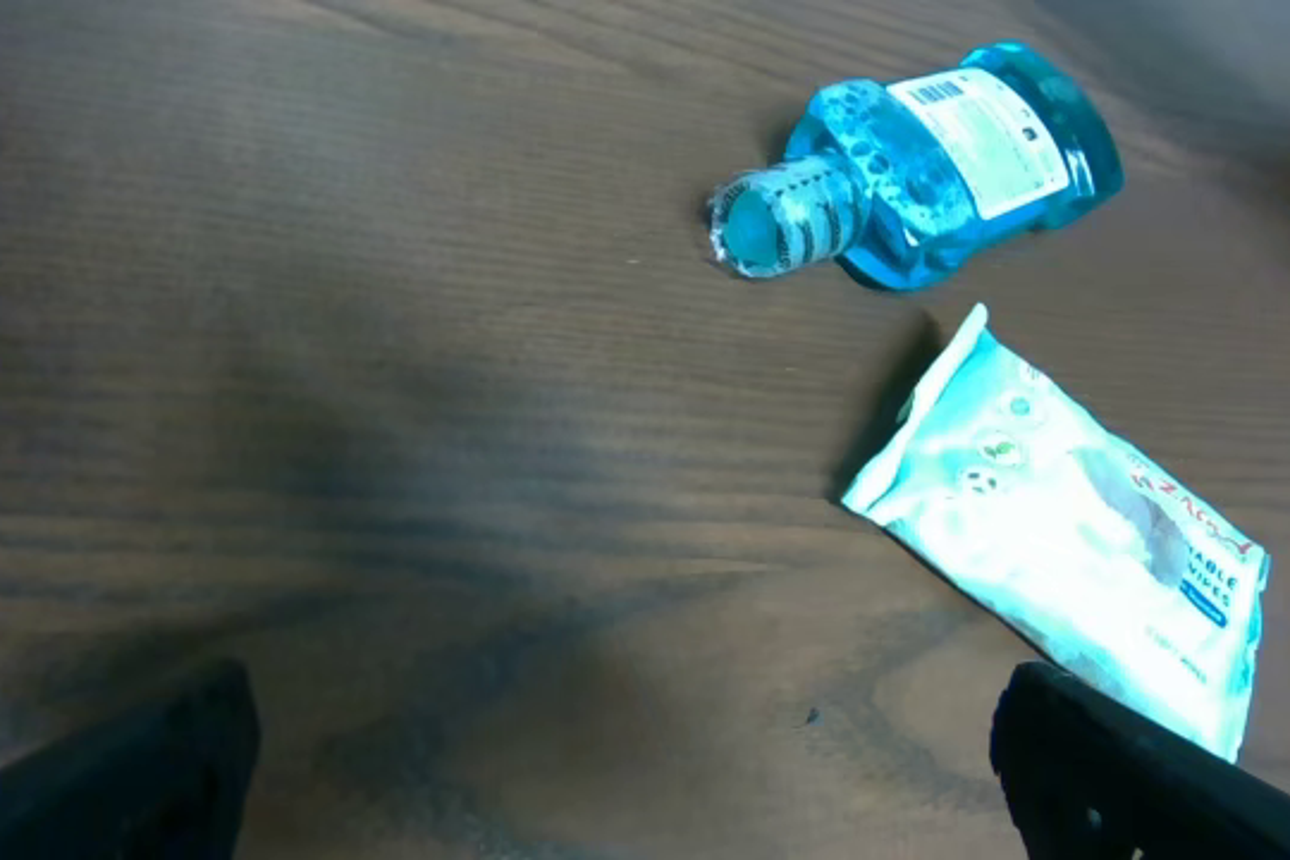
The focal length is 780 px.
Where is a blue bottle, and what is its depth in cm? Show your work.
Position in the image: (928, 175)
Opposite edges: (876, 82), (941, 277)
Size in the image = √((941 − 876)² + (277 − 82)²) = 206 px
True size ≈ 6.7 cm
Distance from the camera = focal length × true size ÷ size in the image = 780 × 6.7 ÷ 206 = 25.4 cm
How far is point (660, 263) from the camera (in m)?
0.240
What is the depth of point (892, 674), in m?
0.206
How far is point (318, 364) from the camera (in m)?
0.189
